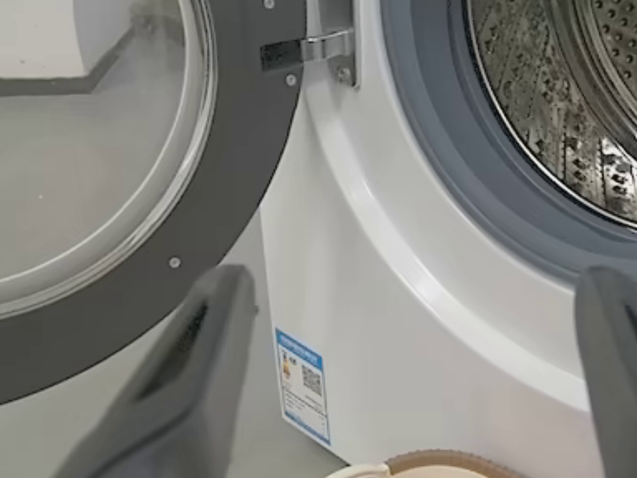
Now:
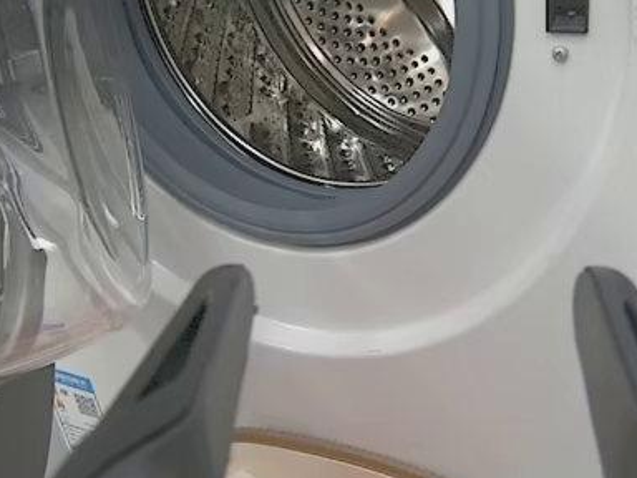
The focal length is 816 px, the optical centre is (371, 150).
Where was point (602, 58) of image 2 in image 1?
out of view
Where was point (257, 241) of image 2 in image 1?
[537, 266]
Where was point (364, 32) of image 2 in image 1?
out of view
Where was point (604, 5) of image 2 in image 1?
out of view
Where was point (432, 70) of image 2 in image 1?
out of view
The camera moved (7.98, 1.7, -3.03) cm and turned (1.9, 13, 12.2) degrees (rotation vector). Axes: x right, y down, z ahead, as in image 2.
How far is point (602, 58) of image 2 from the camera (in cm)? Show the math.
Match in image 1: out of view, so can't triangulate
Depth by eye ≈ 39.6 cm
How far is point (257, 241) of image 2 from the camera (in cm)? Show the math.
Match in image 1: (537, 266)
Lens distortion: small
Corrected for the turn = (537, 266) rotated by (-1.9, -13, -12.2) degrees = (374, 273)
Parallax in x = 374 − 257 = 117 px
Pixels from centre = 374 − 371 = 3 px
Depth = (focal length × move right − pixels from centre × move ahead) ÷ parallax = (816 × 7.98 − 3 × (-3.03)) ÷ 117 = (6511.68 − (-9.09)) ÷ 117 = 6520.77 ÷ 117 = 55.7 cm
